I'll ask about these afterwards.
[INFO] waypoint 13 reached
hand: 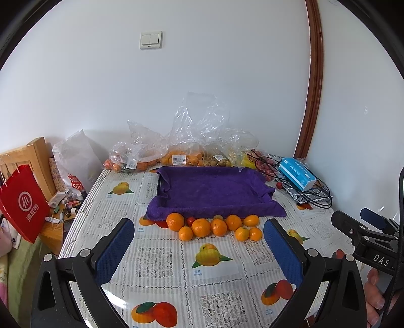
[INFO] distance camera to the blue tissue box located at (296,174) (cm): 51.8
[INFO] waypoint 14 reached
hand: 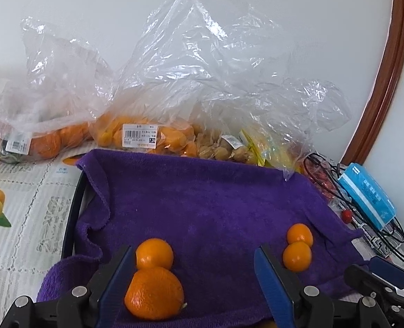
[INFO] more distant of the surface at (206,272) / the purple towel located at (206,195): purple towel located at (206,195)
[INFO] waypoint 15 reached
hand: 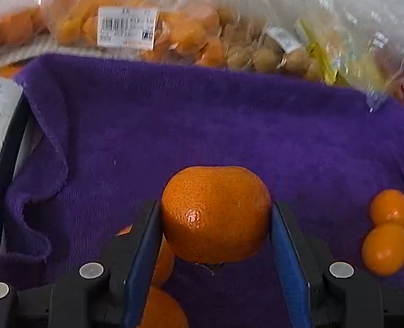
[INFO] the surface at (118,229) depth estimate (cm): 17.1
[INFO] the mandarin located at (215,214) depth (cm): 10.9
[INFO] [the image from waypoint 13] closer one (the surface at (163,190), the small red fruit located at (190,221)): small red fruit located at (190,221)
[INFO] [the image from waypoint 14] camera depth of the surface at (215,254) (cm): 19.9
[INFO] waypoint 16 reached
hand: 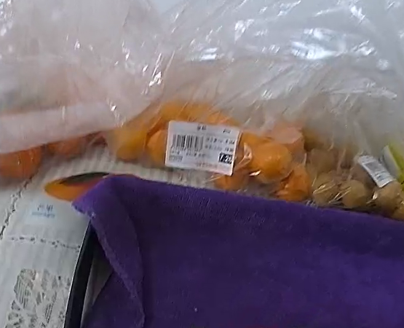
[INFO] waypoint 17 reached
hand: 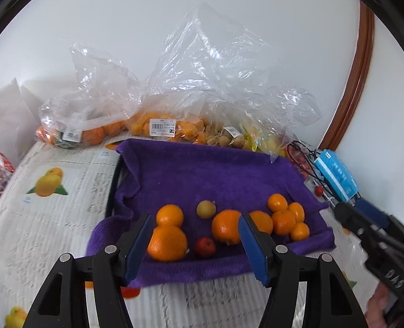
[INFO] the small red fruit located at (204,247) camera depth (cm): 16.5
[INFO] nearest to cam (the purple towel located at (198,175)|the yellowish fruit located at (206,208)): yellowish fruit
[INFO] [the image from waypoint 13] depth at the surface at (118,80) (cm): 49.3
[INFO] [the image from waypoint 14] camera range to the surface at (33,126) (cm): 20.8
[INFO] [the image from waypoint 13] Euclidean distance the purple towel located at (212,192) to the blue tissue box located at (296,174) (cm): 34.5
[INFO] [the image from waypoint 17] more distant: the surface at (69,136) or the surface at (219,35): surface at (219,35)
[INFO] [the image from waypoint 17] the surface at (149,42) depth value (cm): 30.4
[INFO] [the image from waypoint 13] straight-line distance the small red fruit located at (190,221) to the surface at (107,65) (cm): 68.4
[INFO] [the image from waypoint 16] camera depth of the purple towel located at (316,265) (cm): 24.5
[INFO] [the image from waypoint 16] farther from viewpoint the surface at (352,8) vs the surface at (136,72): surface at (136,72)
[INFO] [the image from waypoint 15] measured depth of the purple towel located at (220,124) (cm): 24.6
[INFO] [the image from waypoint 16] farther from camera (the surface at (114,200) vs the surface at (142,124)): surface at (142,124)
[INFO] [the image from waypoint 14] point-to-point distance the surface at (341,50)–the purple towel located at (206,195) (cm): 52.6
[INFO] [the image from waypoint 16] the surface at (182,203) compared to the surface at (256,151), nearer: surface at (182,203)
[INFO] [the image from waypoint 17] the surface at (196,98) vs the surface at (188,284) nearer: surface at (188,284)
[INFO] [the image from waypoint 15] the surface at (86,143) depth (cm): 20.2
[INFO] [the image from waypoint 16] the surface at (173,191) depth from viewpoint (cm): 23.1
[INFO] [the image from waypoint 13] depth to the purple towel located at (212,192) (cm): 48.4
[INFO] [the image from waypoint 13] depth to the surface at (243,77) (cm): 54.7
